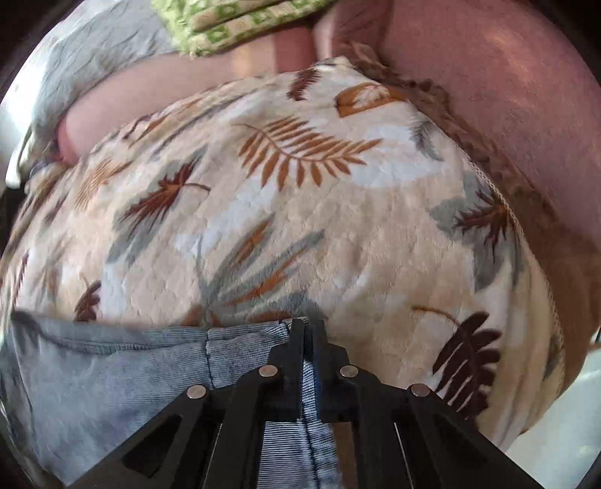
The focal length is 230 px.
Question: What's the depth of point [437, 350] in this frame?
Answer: roughly 5.0 in

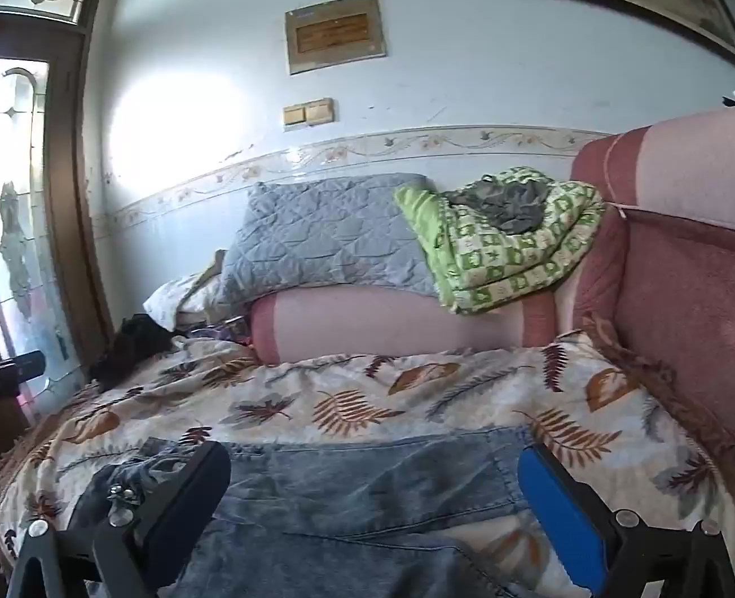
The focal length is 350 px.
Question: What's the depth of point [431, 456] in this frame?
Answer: roughly 16.6 in

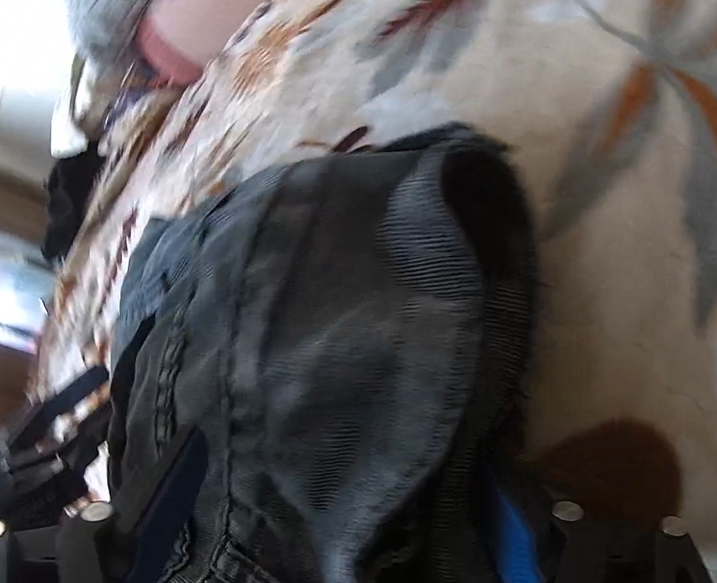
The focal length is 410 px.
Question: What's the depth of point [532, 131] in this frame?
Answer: roughly 5.3 in

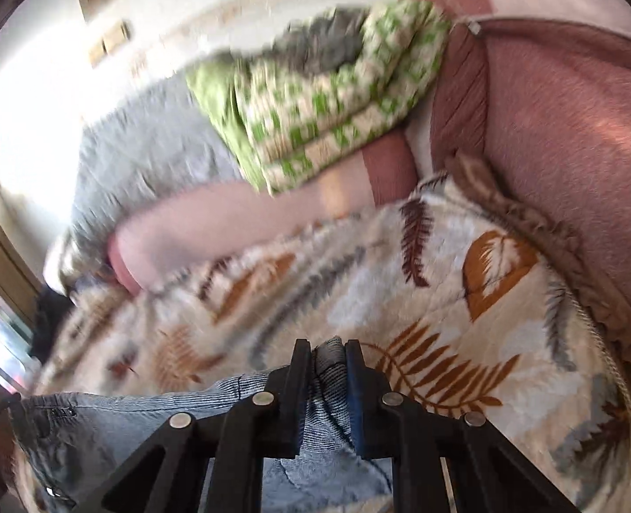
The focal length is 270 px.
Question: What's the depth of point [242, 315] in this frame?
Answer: roughly 15.8 in

